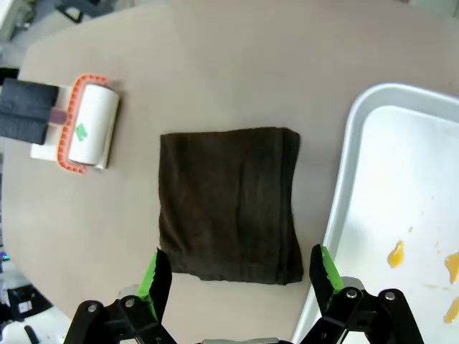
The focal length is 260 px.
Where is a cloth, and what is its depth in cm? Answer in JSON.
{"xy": [226, 204], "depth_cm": 27.2}
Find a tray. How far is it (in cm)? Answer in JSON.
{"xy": [401, 179], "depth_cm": 21.5}
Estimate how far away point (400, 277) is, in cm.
21.1
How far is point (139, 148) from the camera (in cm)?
32.8
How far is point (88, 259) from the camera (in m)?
0.37
